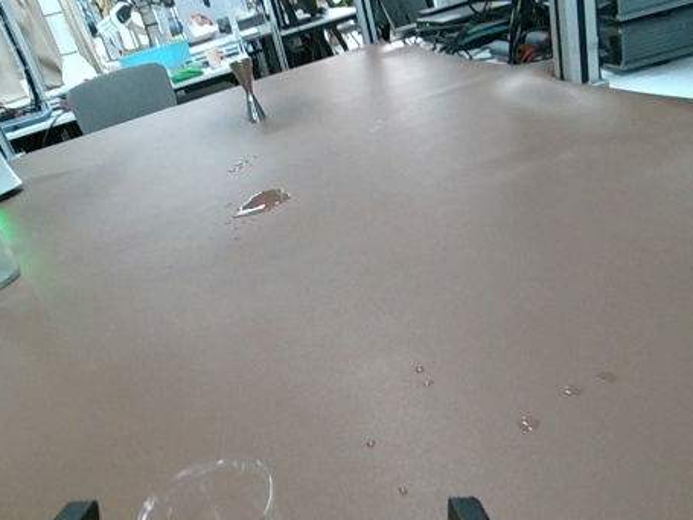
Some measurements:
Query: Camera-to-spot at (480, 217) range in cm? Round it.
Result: 50
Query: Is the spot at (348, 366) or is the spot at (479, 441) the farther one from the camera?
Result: spot at (348, 366)
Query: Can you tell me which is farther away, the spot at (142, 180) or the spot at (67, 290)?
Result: spot at (142, 180)
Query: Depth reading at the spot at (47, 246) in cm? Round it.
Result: 78
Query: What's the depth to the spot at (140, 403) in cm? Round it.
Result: 38
